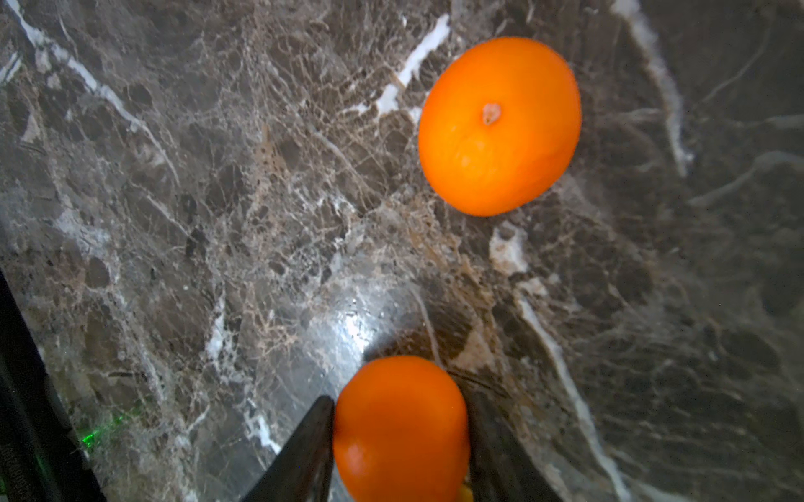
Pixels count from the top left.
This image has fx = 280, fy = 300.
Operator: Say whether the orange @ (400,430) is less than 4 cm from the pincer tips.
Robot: yes
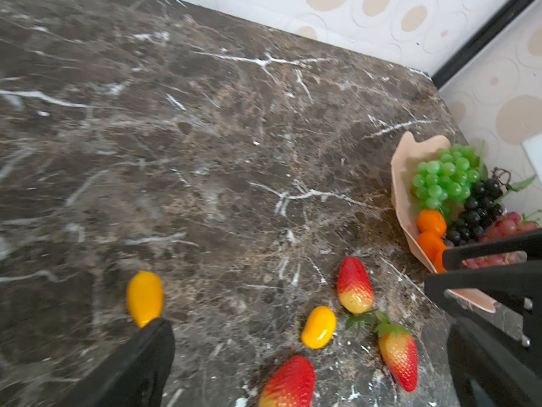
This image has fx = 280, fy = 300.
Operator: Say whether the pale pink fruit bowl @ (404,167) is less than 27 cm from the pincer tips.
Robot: no
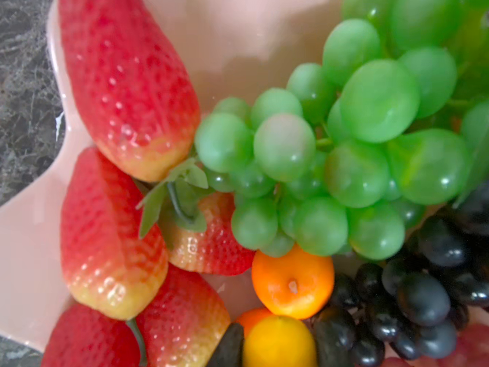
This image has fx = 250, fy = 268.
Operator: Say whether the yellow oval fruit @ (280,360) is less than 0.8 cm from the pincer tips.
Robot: no
